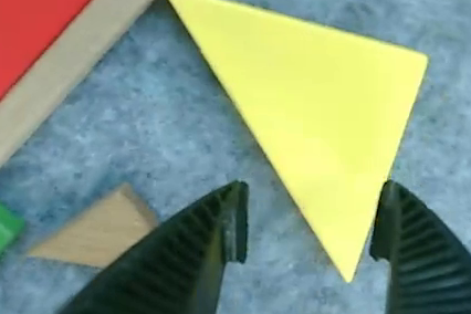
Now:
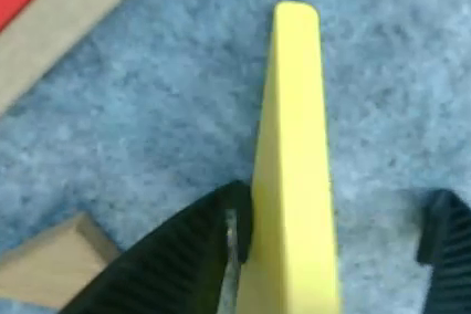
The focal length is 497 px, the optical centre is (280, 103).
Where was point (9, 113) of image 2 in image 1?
[66, 101]
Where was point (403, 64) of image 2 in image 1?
[371, 33]
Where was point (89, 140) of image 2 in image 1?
[129, 118]
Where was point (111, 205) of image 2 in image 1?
[148, 175]
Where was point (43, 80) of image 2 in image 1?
[94, 70]
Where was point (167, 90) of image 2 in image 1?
[189, 70]
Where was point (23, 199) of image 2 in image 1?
[77, 175]
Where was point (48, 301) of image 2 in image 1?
[99, 260]
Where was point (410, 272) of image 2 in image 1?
hidden
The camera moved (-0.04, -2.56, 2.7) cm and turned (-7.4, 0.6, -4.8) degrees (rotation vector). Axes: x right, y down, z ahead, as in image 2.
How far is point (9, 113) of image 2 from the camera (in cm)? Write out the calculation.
Match in image 1: (66, 101)
Lens distortion: small
With the camera's turn undone = (66, 101) rotated by (7.4, -0.6, 4.8) degrees = (61, 18)
Disparity in y = 18 − 113 = -95 px
Pixels from centre = 18 − 103 = -85 px
Depth = (focal length × move down − pixels from centre × move ahead) / disparity = (497 × (-2.56) − (-85) × 2.7) / (-95) = (-1272.32 − (-229.5)) / (-95) = -1042.82 / (-95) = 11.0 cm
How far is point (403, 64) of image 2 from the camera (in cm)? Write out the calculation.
Match in image 1: (371, 33)
Lens distortion: small
With the camera's turn undone = (371, 33) rotated by (7.4, -0.6, 4.8) degrees = (376, -26)
Disparity in y = -26 − 64 = -90 px
Pixels from centre = -26 − 103 = -129 px
Depth = (focal length × move down − pixels from centre × move ahead) / disparity = (497 × (-2.56) − (-129) × 2.7) / (-90) = (-1272.32 − (-348.3)) / (-90) = -924.02 / (-90) = 10.3 cm
